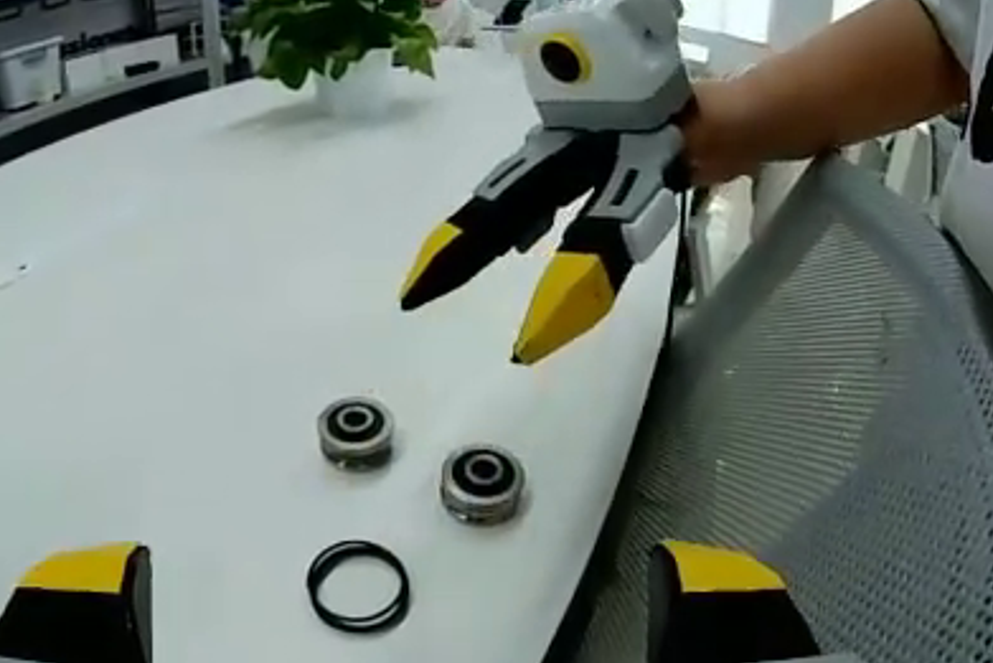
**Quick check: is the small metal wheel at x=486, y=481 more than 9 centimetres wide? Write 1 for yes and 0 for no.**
0

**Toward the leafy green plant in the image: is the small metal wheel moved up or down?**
Up

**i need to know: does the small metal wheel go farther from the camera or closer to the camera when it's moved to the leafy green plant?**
Farther

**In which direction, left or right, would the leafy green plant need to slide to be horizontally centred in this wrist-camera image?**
Right

